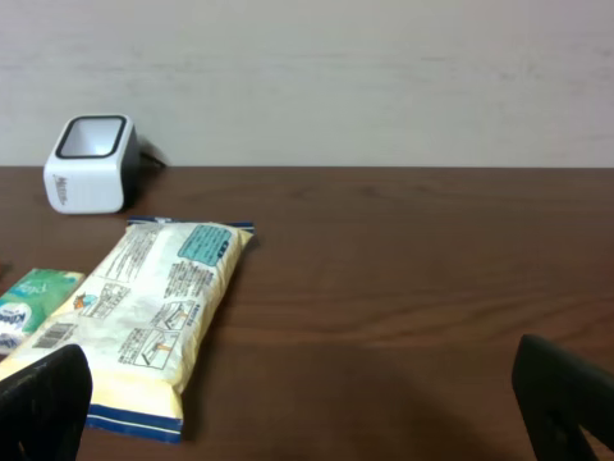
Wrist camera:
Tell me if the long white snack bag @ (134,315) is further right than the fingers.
nope
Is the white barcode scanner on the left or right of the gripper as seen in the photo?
left
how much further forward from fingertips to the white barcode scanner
37.8 cm
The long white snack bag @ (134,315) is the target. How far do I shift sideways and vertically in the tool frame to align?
11.3 cm left, 10.5 cm down
